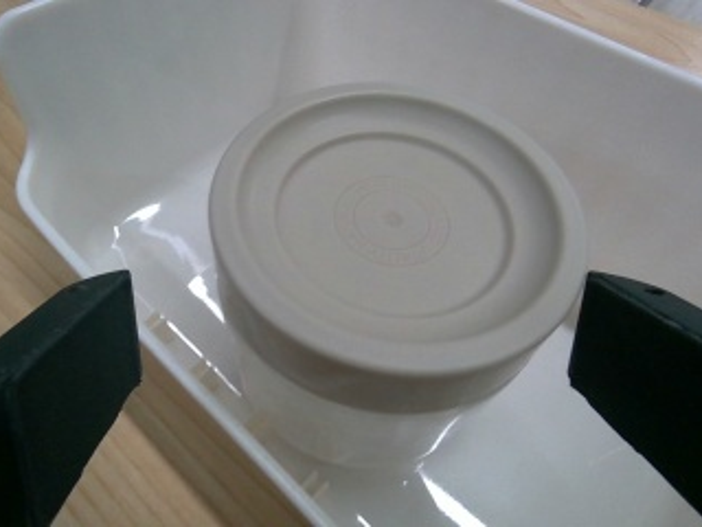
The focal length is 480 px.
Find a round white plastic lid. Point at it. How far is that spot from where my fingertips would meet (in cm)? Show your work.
Where the fingertips would meet: at (348, 291), depth ≈ 11.2 cm
Round white plastic lid: at (398, 216), depth ≈ 10.6 cm
Forward = object depth - fingertip depth = 10.6 - 11.2 = -0.6 cm
Right of the fingertips ≈ 1.0 cm
Down from the fingertips ≈ -1.7 cm
Distance = √(forward² + right² + down²) = √((-0.6)² + 1.0² + (-1.7)²) = 2.1 cm
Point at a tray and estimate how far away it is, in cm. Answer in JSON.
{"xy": [141, 77], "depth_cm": 17.5}
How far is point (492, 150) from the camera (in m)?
0.113
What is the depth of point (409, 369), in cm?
8.0
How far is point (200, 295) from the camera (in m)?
0.188
